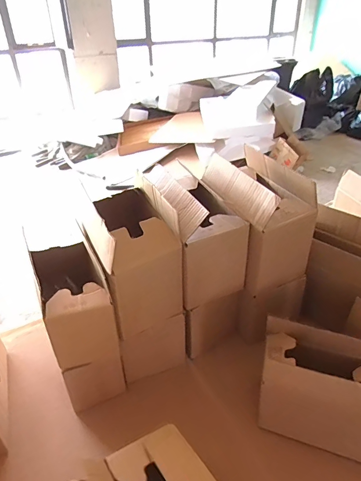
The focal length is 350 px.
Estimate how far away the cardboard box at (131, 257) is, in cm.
64.2
